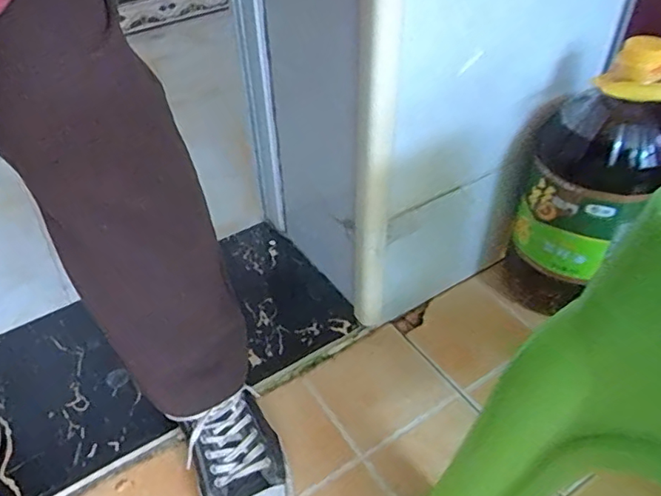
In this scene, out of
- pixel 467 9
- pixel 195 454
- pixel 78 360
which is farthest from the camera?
pixel 78 360

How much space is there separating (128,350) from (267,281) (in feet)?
1.113

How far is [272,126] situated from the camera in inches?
29.35

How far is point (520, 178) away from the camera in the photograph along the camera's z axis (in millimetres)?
689

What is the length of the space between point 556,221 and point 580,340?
0.422 m

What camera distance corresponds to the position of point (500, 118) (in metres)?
0.677

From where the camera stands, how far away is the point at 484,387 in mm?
688

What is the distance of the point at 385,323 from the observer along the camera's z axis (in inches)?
30.30

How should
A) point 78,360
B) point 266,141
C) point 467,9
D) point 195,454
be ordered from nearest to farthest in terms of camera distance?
point 195,454 → point 467,9 → point 78,360 → point 266,141

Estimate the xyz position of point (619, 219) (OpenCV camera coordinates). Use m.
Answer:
(0.321, -0.032, 0.618)

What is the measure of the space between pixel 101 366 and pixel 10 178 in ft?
1.852

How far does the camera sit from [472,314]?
785 mm

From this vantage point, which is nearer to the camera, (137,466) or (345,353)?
(137,466)

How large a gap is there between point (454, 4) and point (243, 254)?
1.512ft

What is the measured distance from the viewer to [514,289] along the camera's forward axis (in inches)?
31.86

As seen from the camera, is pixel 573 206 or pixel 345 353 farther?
pixel 345 353

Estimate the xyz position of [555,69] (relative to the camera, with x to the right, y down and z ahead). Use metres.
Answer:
(0.259, -0.205, 0.633)

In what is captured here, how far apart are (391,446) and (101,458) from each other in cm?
33.3

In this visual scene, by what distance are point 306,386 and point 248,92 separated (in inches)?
16.32

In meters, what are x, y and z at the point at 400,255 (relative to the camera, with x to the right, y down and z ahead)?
(0.091, 0.009, 0.707)

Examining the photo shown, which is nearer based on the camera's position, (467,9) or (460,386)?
(467,9)

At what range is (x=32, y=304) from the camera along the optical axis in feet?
2.539

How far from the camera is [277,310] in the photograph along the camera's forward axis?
2.495 feet
